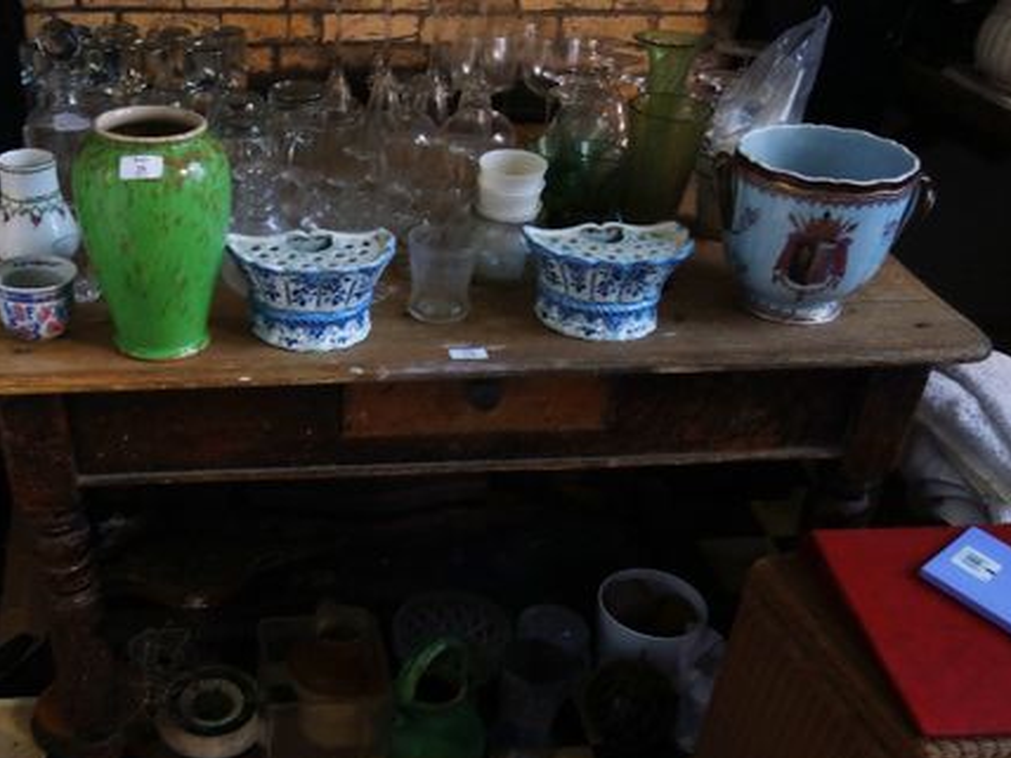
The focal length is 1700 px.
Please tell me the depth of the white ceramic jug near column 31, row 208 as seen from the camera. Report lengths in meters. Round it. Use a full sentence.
The white ceramic jug near column 31, row 208 has a depth from the camera of 2.3 meters.
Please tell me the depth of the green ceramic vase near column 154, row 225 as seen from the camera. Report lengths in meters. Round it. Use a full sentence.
The green ceramic vase near column 154, row 225 has a depth from the camera of 2.0 meters.
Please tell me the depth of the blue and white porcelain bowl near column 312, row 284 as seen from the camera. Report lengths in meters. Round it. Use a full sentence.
The blue and white porcelain bowl near column 312, row 284 has a depth from the camera of 2.1 meters.
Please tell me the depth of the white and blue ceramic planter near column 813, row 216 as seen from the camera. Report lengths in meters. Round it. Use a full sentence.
The white and blue ceramic planter near column 813, row 216 has a depth from the camera of 2.1 meters.
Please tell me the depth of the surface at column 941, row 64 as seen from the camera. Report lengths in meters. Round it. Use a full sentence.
The surface at column 941, row 64 has a depth from the camera of 2.8 meters.
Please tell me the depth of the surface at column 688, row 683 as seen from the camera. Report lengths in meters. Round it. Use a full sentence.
The surface at column 688, row 683 has a depth from the camera of 2.8 meters.
